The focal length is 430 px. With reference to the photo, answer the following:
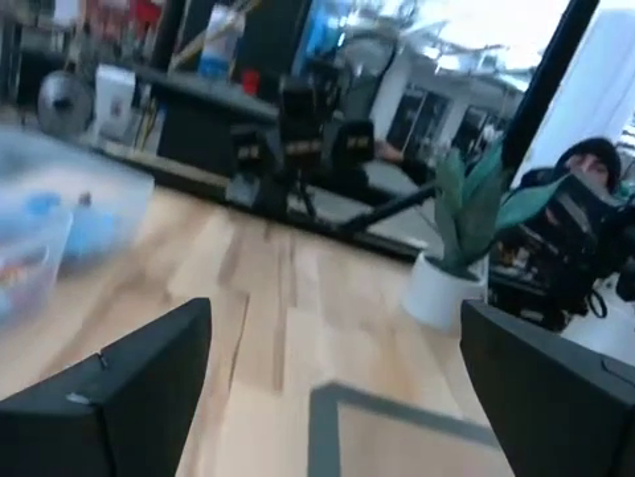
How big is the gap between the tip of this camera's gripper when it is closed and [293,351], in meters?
0.247

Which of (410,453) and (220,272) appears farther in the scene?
(220,272)

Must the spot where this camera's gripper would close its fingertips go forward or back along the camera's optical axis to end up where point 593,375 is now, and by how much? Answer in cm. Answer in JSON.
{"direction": "back", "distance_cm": 4.2}

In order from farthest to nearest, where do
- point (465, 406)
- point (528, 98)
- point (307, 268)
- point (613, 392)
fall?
point (528, 98) > point (307, 268) > point (465, 406) > point (613, 392)

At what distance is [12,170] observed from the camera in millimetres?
471

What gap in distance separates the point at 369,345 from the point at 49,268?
27.8cm

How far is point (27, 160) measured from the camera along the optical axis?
490 millimetres

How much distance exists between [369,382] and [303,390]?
0.063 metres

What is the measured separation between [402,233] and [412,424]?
0.406m

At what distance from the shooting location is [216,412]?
10.21 inches

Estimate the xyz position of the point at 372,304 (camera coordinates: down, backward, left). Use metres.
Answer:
(0.072, -0.472, -0.059)

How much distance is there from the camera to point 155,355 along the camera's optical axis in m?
0.072

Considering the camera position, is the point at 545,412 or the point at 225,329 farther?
the point at 225,329

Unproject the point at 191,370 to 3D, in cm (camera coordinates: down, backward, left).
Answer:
(2.7, -8.8, 2.6)

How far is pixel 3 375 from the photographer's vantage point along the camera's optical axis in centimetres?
22.8

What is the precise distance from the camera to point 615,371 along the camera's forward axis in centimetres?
7.0

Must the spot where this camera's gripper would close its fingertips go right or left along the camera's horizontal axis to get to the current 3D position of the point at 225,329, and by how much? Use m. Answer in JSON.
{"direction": "left", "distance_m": 0.079}

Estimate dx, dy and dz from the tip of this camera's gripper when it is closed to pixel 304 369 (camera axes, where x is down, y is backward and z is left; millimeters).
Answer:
(80, -220, 15)

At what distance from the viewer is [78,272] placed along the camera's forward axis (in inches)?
13.43

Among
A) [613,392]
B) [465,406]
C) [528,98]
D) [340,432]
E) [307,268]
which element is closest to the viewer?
[613,392]

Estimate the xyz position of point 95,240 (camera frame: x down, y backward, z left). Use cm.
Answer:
(0.2, -39.1, 20.9)

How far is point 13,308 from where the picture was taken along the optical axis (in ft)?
0.913

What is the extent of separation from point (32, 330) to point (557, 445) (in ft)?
0.978

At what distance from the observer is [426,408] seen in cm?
33.5

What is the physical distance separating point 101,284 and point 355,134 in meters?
0.351

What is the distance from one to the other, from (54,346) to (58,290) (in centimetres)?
6.3

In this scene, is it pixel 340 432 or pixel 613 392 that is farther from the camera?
pixel 340 432
